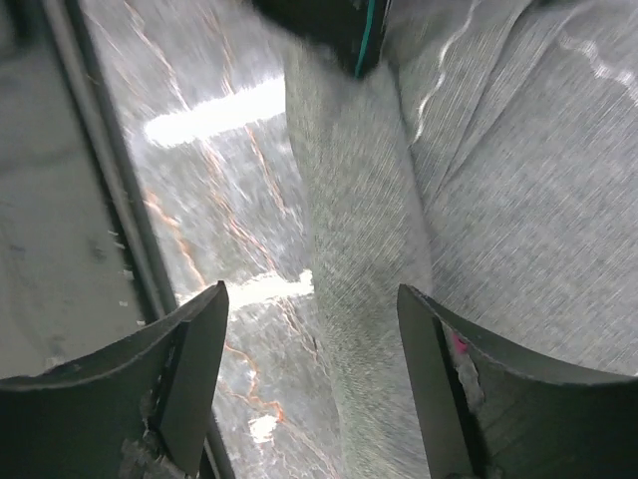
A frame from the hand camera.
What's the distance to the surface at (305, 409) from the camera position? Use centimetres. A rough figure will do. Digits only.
23
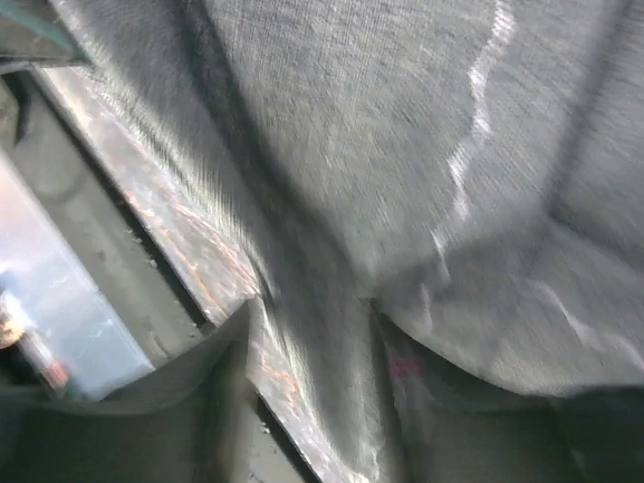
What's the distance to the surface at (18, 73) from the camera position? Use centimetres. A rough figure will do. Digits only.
27
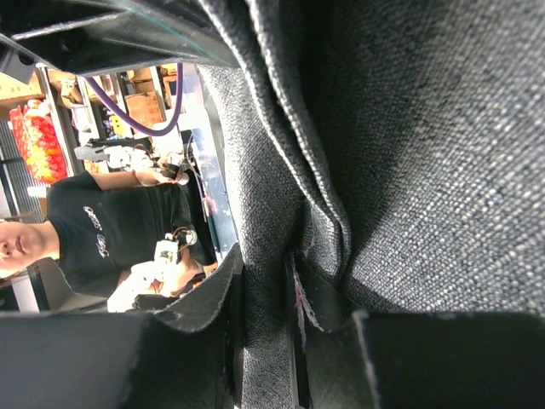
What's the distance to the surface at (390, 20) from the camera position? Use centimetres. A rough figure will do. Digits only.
6
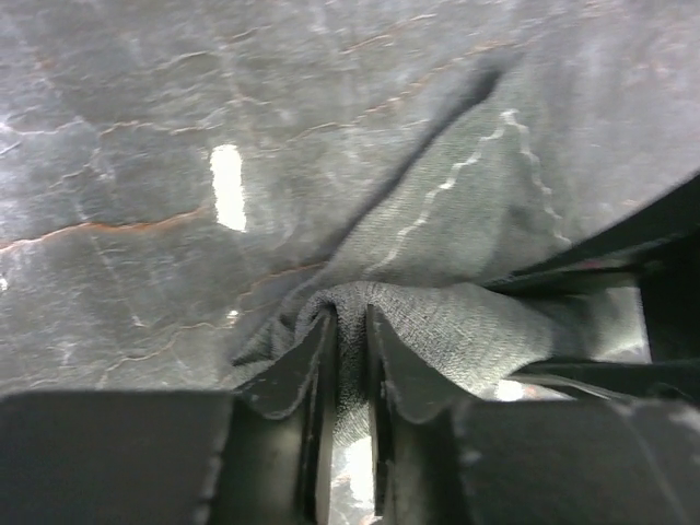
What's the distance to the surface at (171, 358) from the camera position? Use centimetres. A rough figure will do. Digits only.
15
